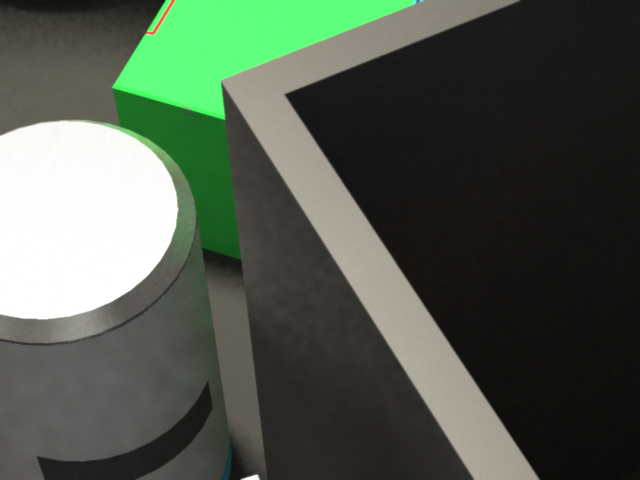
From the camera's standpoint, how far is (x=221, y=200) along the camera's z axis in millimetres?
509

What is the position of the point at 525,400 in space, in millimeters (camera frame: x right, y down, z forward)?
(51, 40, 410)

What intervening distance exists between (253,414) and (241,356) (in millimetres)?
21

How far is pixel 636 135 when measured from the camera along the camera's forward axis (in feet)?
1.124

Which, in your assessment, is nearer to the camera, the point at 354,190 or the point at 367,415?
the point at 367,415

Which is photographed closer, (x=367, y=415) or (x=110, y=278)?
(x=367, y=415)

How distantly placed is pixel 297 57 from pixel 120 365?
0.417 feet

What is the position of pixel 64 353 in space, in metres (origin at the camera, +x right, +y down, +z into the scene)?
(-0.058, 0.026, 0.377)

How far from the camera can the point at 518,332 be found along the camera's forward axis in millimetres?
382

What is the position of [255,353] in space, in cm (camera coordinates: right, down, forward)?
(-1.3, 2.4, 34.8)

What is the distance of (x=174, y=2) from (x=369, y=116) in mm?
220

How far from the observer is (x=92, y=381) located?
38.9cm

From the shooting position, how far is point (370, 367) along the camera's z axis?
265mm

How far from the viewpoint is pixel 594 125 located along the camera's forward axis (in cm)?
33.2

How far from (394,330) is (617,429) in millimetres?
214

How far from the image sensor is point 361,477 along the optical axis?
30.1 cm

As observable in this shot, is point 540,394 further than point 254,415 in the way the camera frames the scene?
No

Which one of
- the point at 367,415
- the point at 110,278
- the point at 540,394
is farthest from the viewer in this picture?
the point at 540,394

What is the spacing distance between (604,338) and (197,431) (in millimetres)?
109

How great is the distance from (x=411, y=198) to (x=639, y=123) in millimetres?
53

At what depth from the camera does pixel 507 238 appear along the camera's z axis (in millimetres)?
349

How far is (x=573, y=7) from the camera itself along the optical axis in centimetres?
30.0

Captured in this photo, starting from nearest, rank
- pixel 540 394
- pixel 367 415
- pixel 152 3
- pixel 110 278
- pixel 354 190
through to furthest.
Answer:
1. pixel 367 415
2. pixel 354 190
3. pixel 110 278
4. pixel 540 394
5. pixel 152 3
